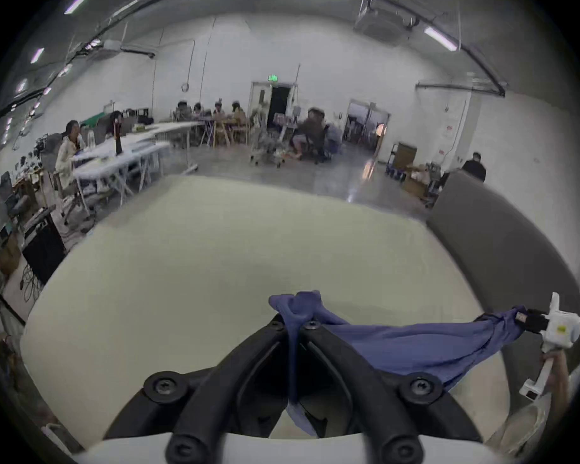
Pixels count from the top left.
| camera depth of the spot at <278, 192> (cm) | 110 |
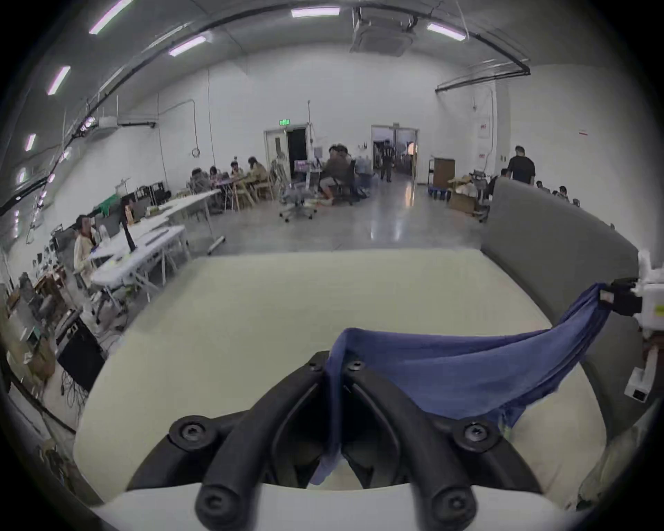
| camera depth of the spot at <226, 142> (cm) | 520 |
